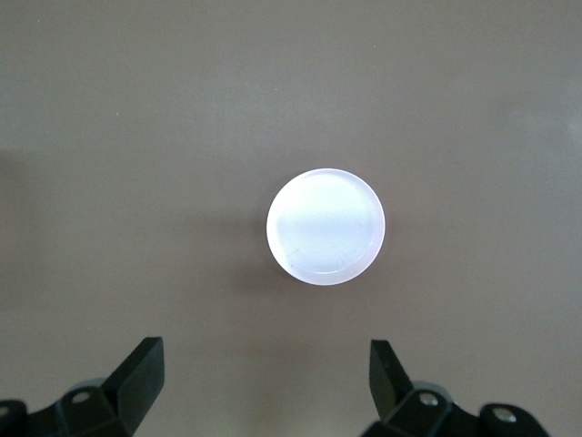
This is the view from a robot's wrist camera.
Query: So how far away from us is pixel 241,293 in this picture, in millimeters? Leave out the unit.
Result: 578
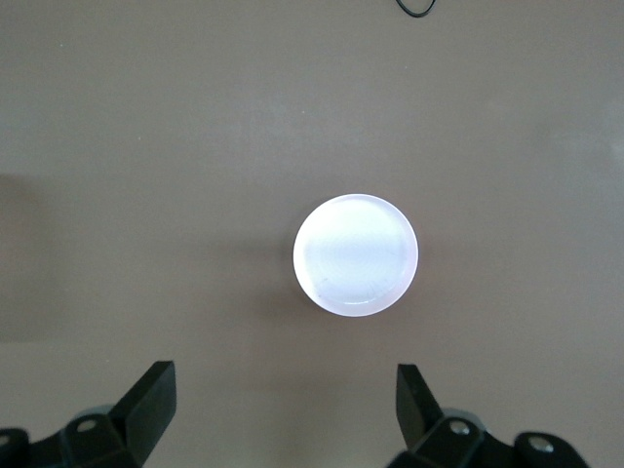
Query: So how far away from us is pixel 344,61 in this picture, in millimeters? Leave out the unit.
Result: 532
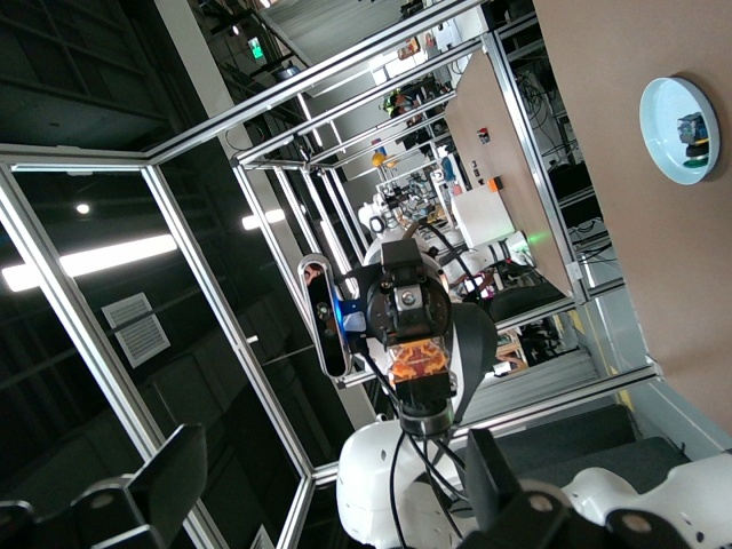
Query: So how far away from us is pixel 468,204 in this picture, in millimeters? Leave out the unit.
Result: 2781
